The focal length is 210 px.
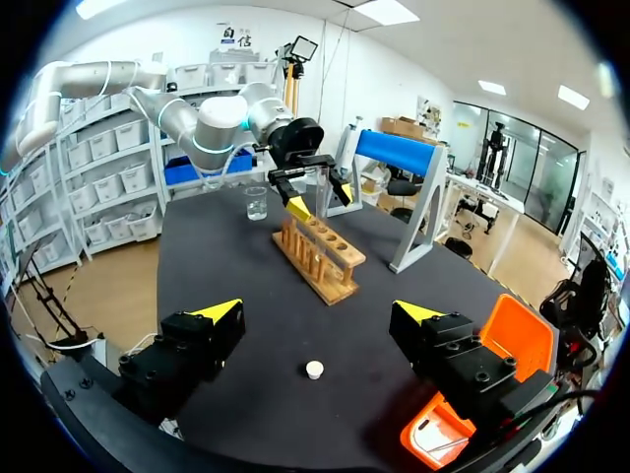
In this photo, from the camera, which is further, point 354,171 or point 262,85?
point 354,171

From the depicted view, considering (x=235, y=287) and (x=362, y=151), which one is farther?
(x=362, y=151)

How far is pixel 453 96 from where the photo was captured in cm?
399.6

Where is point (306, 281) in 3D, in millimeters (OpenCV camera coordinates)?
(-25, 99, 393)

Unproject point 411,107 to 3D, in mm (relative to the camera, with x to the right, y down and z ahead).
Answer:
(1890, -2494, 3406)

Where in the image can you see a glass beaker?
[255, 203]

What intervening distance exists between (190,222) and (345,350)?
0.56 metres

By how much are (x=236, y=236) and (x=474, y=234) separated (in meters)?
2.90

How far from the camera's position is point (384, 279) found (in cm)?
40.9

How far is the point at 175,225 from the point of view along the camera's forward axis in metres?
0.53

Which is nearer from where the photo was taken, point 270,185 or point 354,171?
point 354,171

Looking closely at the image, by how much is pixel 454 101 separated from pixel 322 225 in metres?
6.46

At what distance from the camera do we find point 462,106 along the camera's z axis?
4.02 meters

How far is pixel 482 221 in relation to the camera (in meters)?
2.65

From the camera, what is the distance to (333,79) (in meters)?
2.38

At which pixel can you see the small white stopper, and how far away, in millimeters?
[313, 370], 219 millimeters

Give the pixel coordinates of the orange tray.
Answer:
[511, 336]

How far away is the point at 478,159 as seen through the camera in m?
4.10

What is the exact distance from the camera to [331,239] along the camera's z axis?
385 mm

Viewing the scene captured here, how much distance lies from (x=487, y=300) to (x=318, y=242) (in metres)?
0.41
